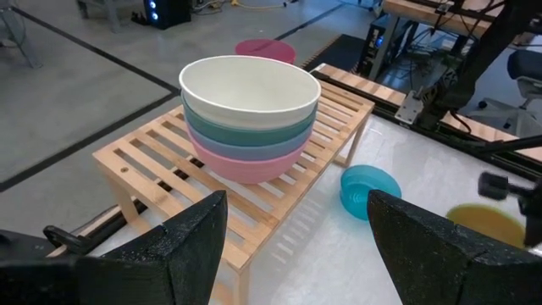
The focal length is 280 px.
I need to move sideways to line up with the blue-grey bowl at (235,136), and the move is 4.6 centimetres to the left.
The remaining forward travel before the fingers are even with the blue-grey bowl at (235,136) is 15.1 centimetres.
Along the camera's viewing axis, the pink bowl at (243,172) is 29.5 centimetres out.
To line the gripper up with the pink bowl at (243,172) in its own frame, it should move 4.3 centimetres to the left and 6.2 centimetres down.
